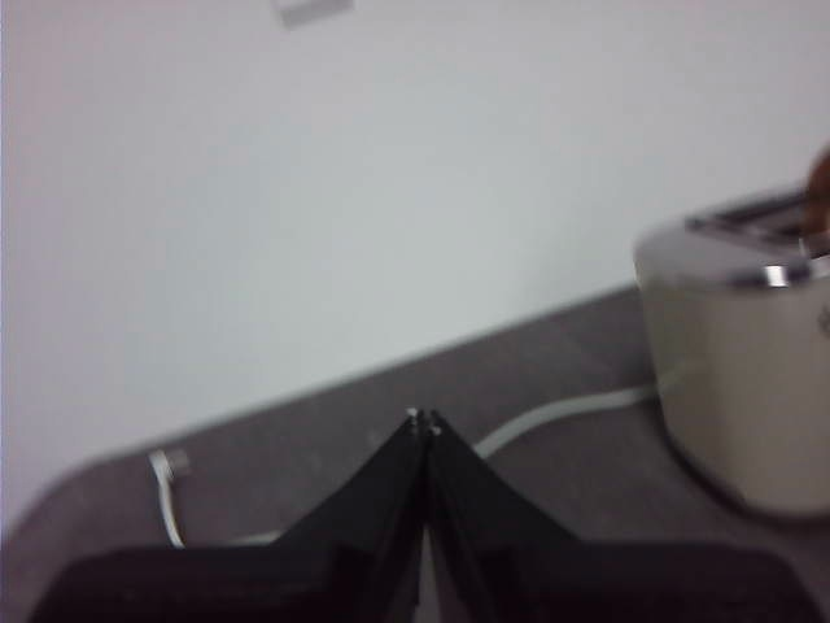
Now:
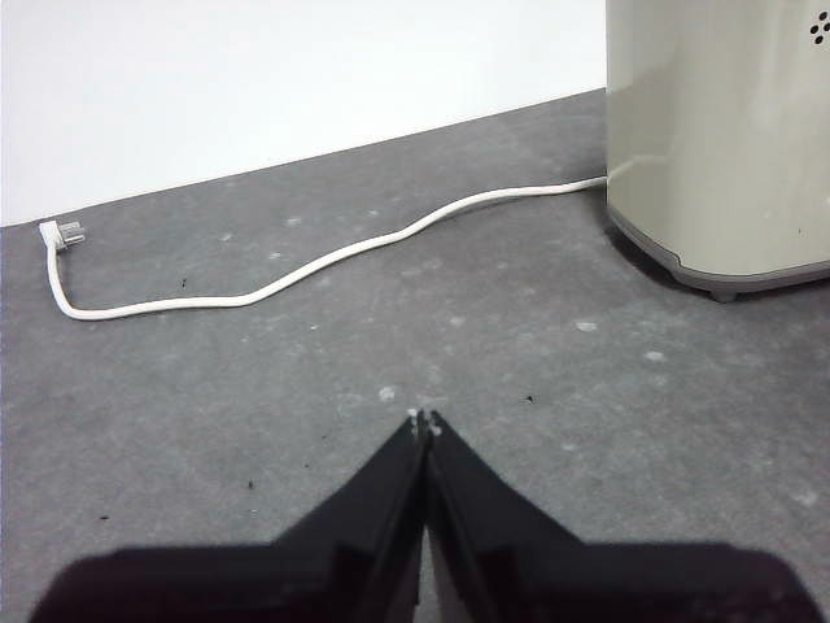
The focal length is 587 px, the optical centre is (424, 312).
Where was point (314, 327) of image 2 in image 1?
hidden
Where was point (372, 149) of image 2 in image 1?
[438, 356]
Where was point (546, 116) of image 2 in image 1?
[593, 312]
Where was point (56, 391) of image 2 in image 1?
out of view
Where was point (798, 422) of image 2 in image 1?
out of view
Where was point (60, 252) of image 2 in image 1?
[171, 486]
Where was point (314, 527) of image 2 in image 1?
on the gripper
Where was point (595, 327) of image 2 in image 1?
hidden
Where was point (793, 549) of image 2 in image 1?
out of view
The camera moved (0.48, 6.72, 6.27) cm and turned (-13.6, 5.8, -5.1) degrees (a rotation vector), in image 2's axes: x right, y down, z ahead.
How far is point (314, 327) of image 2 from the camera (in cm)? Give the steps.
Same point in image 1: hidden, so can't triangulate
Estimated depth ≈ 40.0 cm
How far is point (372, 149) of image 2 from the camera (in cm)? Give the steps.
Same point in image 1: (438, 356)
Lens distortion: small
Without the rotation = (438, 356) rotated by (13.6, -5.8, 5.1) degrees = (380, 214)
Shift in y = 214 - 149 = 65 px
Pixels from centre = 214 - 312 = -98 px
Depth = (focal length * move down - pixels from centre * move ahead) / shift = (587 * 6.72 - (-98) * 6.27) / 65 = (3944.64 - (-614.46)) / 65 = 4559.1 / 65 = 70.1 cm
